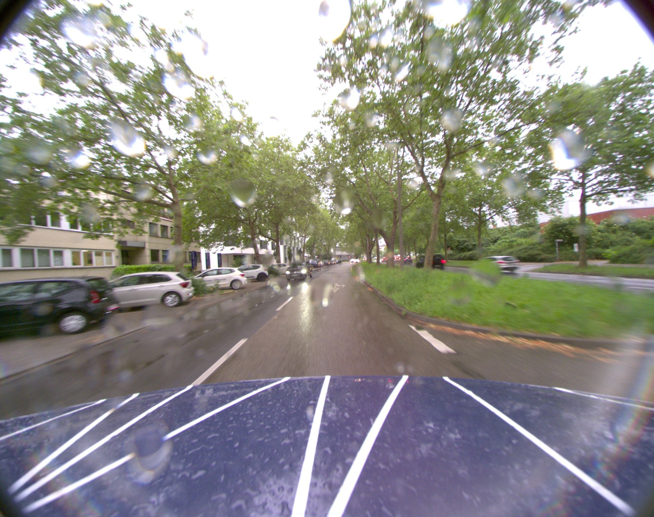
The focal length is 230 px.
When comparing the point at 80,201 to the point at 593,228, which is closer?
the point at 80,201

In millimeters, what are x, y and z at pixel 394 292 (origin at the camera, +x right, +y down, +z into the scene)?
(2340, 1100, 8119)

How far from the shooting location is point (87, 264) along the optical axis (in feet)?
68.1

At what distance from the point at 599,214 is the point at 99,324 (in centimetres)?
5105

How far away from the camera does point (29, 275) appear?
14.8m

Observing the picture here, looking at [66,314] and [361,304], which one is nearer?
[66,314]

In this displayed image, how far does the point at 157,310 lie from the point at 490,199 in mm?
30306

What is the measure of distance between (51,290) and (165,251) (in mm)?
23343

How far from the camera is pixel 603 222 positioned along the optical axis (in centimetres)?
2916

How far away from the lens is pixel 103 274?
64.2ft

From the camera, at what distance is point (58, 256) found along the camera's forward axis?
54.9ft

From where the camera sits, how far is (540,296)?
20.6 feet

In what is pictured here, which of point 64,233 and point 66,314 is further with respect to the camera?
point 64,233

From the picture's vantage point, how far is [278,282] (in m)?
19.7

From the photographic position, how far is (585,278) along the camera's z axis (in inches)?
591

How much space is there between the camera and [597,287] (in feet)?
24.5

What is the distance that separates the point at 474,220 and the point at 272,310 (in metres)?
33.0

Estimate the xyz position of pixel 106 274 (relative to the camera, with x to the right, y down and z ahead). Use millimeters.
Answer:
(-19193, 1114, 19849)

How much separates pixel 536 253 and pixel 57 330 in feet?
130

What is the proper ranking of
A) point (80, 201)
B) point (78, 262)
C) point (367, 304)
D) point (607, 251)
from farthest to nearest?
point (607, 251)
point (78, 262)
point (80, 201)
point (367, 304)

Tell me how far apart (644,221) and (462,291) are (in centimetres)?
4039

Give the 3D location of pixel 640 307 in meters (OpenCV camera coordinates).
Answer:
(7.34, 1.08, 5.40)

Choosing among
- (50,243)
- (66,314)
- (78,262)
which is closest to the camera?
(66,314)
